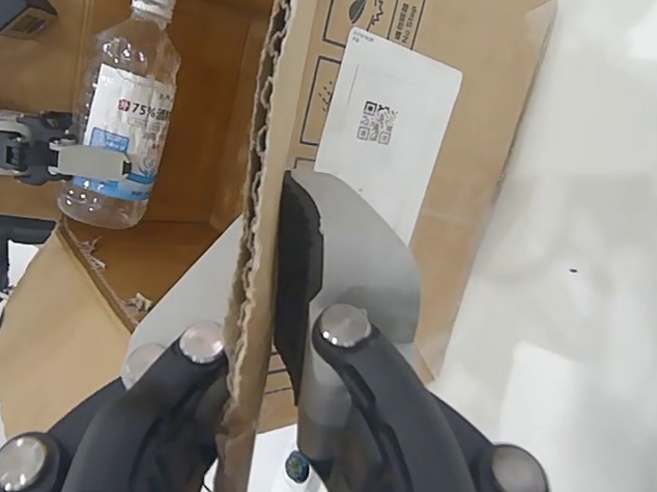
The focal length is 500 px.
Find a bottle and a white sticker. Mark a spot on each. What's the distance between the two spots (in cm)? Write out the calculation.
Bottle: at (123, 120), depth ≈ 35.0 cm
White sticker: at (388, 99), depth ≈ 18.2 cm
Difference in the image plane ≈ 15.2 cm
Depth difference = 35.0 - 18.2 = 16.8 cm
Distance = √(difference in the image plane² + depth difference²) = √(15.2² + 16.8²) = 22.7 cm
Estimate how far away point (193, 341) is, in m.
0.085
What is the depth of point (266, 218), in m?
0.099
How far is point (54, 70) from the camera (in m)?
0.406
